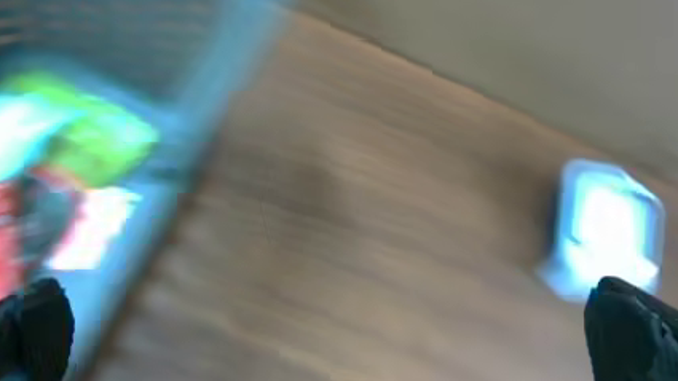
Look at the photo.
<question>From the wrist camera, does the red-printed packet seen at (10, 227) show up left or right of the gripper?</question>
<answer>Going by the photo, left.</answer>
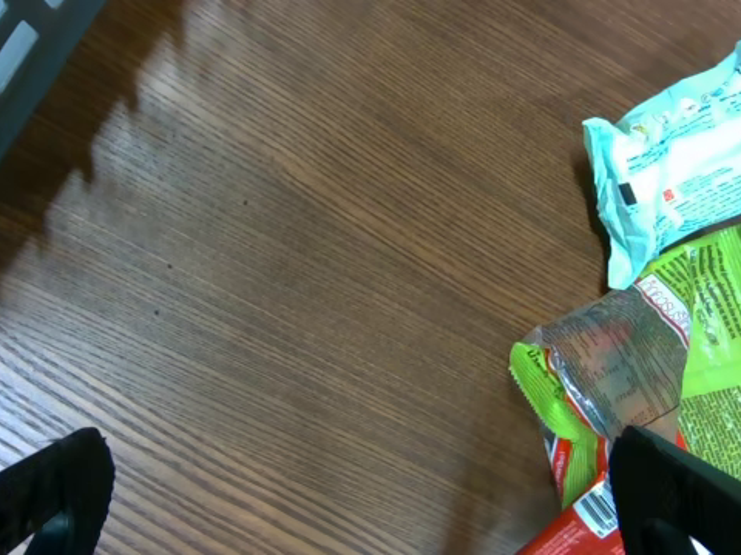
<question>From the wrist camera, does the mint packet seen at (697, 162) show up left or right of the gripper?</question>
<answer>Going by the photo, right.</answer>
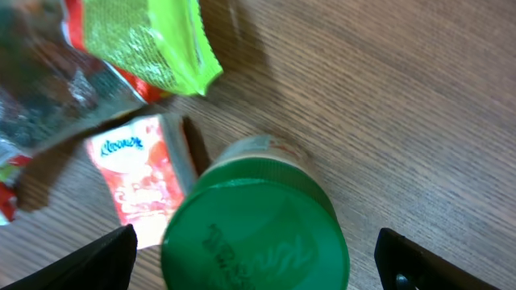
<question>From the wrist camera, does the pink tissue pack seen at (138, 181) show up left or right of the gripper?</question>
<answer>Going by the photo, left.</answer>
